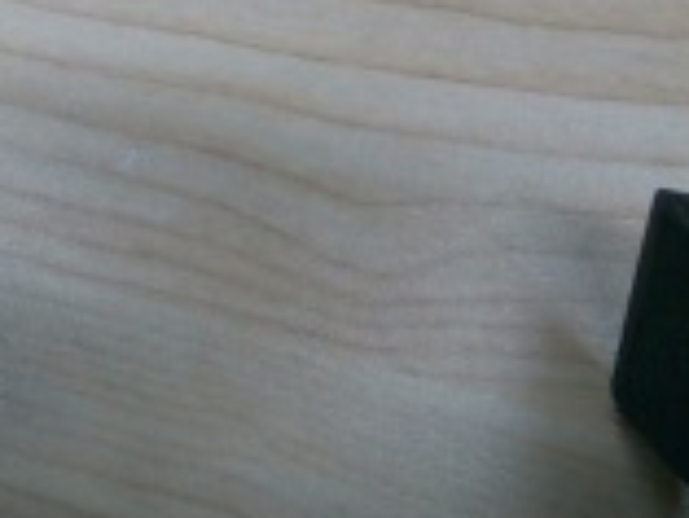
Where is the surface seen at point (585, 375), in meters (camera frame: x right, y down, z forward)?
(0.025, 0.012, 0.111)

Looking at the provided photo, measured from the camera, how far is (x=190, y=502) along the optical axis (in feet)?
0.319

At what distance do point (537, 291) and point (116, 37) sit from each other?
0.059 metres

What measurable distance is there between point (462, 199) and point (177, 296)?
1.41 inches

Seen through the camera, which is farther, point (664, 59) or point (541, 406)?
point (664, 59)

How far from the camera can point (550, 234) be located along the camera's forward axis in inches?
4.62

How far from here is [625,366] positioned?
4.28 inches

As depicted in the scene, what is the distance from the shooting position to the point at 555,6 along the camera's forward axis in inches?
5.18

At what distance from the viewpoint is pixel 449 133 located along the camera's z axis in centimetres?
12.1

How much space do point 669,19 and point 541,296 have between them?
0.148ft

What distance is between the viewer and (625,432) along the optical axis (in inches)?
4.32

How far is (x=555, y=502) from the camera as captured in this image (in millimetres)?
105

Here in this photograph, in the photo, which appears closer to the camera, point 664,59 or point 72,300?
point 72,300

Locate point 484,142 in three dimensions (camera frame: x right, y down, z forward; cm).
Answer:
(1.6, -1.4, 12.1)

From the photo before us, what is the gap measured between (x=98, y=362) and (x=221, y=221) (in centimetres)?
2.2

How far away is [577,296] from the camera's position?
0.377ft

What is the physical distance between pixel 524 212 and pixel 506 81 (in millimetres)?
18

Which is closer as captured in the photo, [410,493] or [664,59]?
[410,493]

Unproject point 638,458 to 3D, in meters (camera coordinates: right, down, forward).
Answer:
(0.029, 0.020, 0.109)

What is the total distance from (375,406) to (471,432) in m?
0.010

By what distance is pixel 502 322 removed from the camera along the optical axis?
0.367ft
